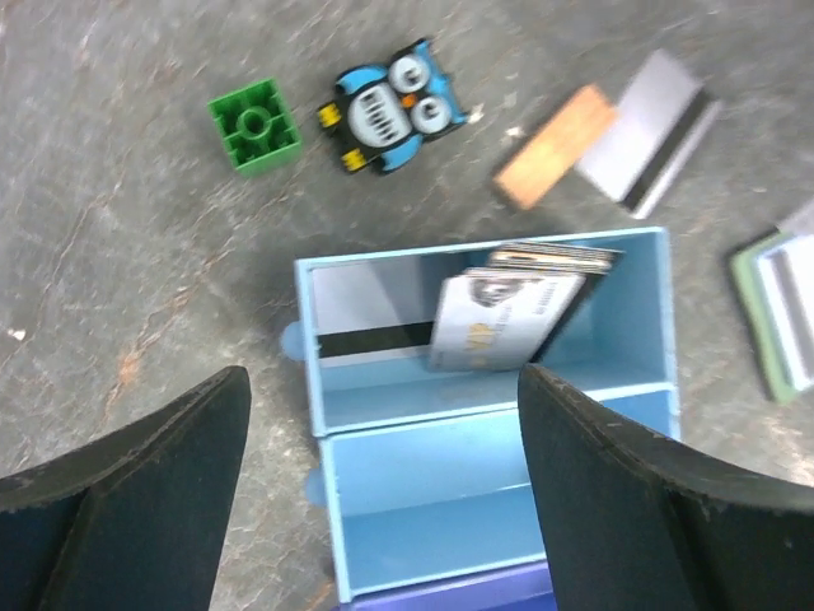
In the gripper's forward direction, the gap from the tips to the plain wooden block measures seven inches.
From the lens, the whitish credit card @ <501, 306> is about ten inches away.
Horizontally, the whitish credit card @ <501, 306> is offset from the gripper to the right.
